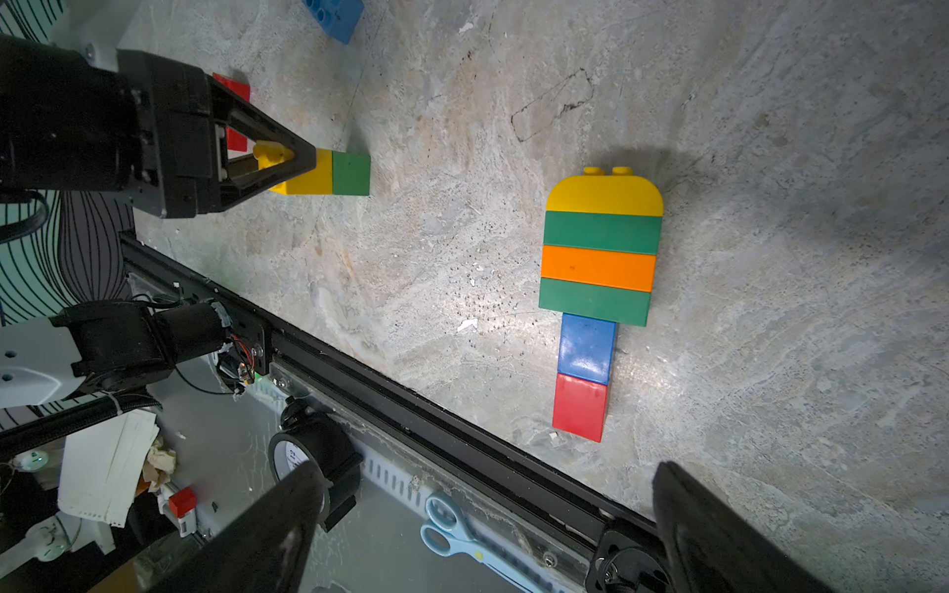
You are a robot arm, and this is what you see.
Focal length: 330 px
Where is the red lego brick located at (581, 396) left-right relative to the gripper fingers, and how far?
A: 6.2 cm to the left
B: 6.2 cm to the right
B
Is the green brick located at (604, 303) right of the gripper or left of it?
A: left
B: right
B
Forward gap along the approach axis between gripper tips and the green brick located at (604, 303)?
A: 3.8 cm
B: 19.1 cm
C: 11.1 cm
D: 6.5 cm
C
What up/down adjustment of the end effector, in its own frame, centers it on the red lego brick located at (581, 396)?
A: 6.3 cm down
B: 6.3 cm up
A
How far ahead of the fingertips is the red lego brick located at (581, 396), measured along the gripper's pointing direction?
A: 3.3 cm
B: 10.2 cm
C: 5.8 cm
B
